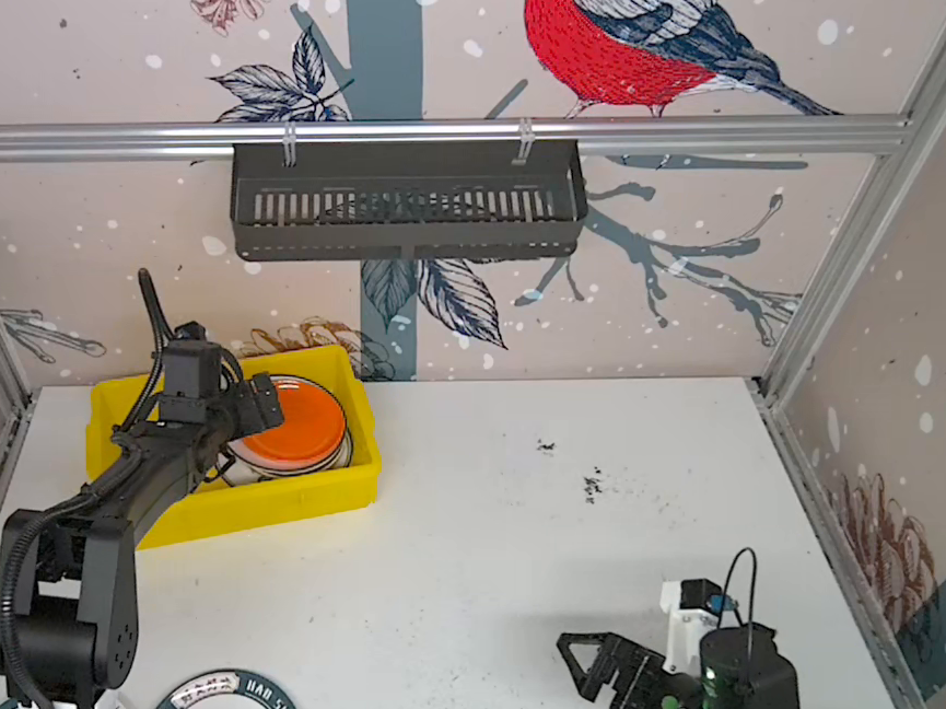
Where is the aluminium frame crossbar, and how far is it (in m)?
(281, 134), 0.940 m
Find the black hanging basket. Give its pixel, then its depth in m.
(290, 205), 0.969 m
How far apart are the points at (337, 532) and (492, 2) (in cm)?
66.5
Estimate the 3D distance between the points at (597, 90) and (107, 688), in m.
0.857
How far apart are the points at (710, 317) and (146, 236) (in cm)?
83.9
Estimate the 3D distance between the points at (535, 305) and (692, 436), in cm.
30.8
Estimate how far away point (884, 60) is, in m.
0.915
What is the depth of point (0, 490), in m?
1.207
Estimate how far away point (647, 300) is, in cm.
118.8
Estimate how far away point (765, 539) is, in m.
1.076
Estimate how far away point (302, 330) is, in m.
1.234
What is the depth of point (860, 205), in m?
1.040
